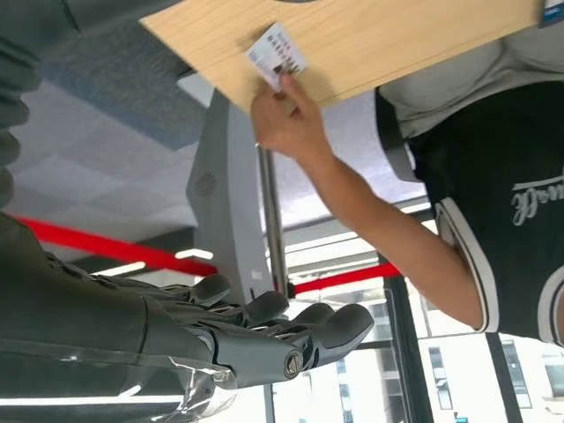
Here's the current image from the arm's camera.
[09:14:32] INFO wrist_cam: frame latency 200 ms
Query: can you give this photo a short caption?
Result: a person's hand reaches across a wooden surface near a dark robotic hand.
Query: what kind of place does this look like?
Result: it looks like an indoor office-type space with big windows and a carpeted floor.
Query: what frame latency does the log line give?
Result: 200 ms
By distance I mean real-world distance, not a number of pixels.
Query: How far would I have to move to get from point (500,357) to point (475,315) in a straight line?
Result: About 3.00 metres.
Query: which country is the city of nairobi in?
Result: kenya
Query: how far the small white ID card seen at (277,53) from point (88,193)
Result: About 2.54 metres.
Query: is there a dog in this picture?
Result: no, there's no dog in view.
